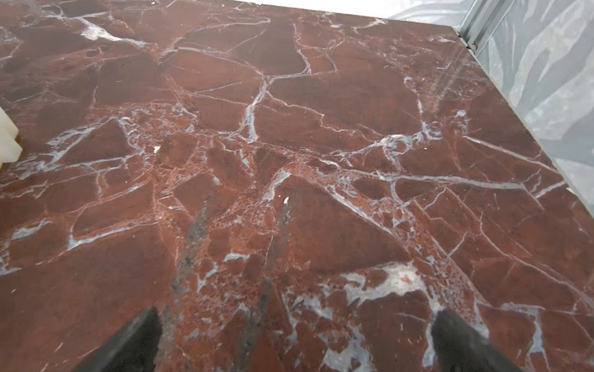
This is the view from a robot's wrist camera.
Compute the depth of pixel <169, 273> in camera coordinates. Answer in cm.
15.9 centimetres
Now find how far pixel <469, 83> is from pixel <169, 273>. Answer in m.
0.343 metres
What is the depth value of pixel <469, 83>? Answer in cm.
31.0 centimetres
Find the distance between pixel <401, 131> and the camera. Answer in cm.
25.0 centimetres
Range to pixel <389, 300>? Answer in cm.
17.0 centimetres
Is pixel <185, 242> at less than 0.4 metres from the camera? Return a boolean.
True
